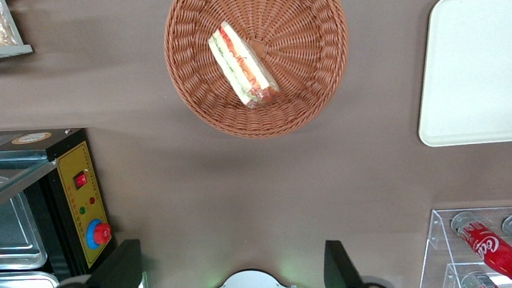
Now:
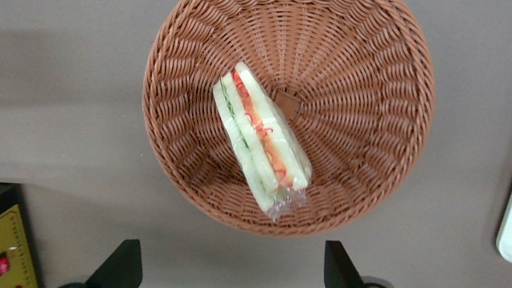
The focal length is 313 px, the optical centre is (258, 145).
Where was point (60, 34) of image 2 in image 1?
[105, 18]
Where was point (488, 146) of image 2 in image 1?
[399, 62]
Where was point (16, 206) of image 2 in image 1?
[84, 142]
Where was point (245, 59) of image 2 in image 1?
[227, 20]
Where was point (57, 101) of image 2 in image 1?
[106, 65]
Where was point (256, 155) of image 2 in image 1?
[237, 74]
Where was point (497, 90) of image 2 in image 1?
[398, 22]
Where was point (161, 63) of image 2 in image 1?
[174, 26]
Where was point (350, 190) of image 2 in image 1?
[306, 101]
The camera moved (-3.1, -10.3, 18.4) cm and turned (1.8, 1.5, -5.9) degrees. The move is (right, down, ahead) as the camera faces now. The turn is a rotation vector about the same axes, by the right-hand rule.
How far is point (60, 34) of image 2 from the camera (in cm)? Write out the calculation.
Match in image 1: (105, 18)
Lens distortion: small
Corrected for the turn = (105, 18) rotated by (-1.8, -1.5, 5.9) degrees = (110, 12)
Shift in x = 110 - 60 = 50 px
Pixels from centre = 110 - 258 = -148 px
Depth = (focal length × move right - pixels from centre × move ahead) / shift = (313 × (-3.1) - (-148) × 18.4) / 50 = (-970.3 - (-2723.2)) / 50 = 1752.9 / 50 = 35.1 cm
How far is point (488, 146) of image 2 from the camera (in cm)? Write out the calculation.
Match in image 1: (399, 62)
Lens distortion: small
Corrected for the turn = (399, 62) rotated by (-1.8, -1.5, 5.9) degrees = (395, 88)
Shift in x = 395 - 488 = -93 px
Pixels from centre = 395 - 258 = 137 px
Depth = (focal length × move right - pixels from centre × move ahead) / shift = (313 × (-3.1) - 137 × 18.4) / (-93) = (-970.3 - 2520.8) / (-93) = -3491.1 / (-93) = 37.5 cm
